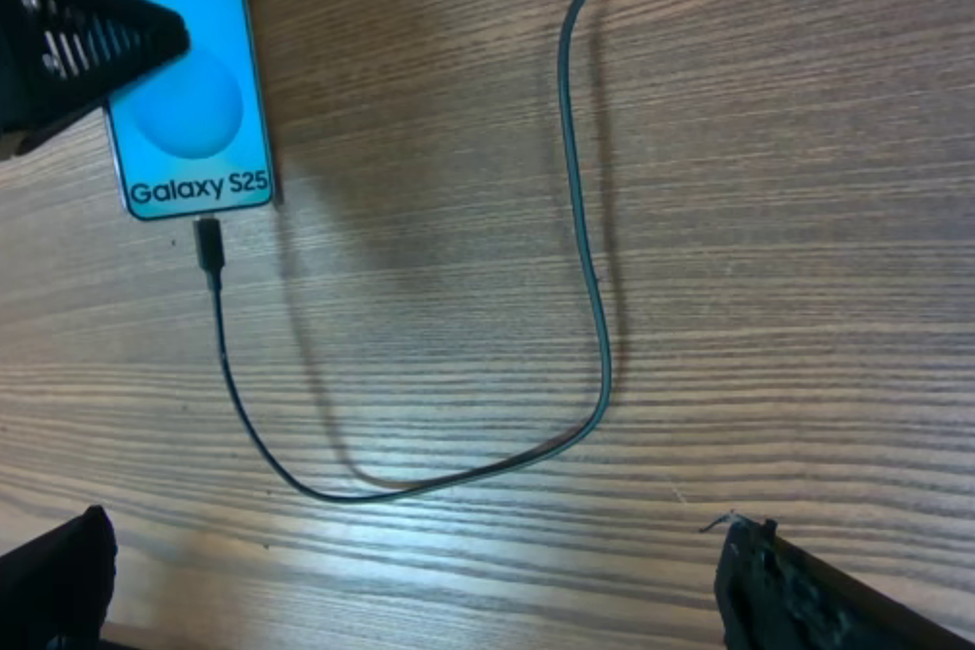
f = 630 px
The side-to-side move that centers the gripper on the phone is 10.5 cm to the left.
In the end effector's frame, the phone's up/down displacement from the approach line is 3.7 cm up.
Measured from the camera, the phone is 27.9 cm away.
